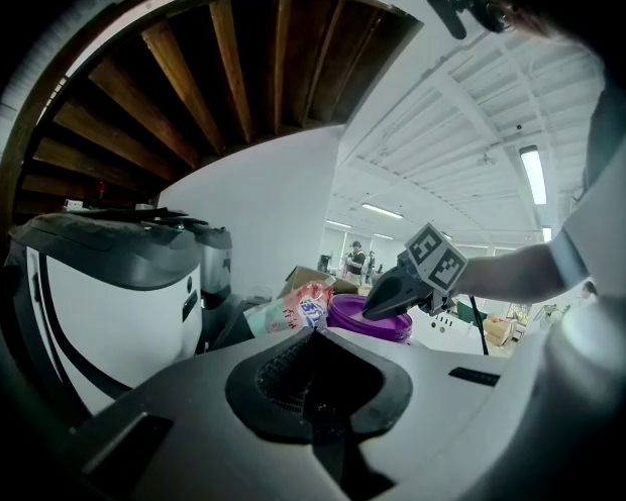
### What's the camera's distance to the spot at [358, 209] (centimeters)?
398.9 centimeters.

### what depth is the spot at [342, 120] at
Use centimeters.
The depth is 131.7 centimeters.

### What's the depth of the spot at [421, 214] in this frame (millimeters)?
Looks like 3573 millimeters.

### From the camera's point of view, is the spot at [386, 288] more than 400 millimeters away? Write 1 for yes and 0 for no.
0

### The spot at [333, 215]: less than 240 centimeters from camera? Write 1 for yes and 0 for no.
0

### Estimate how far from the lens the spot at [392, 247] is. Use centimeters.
536.7 centimeters, roughly.

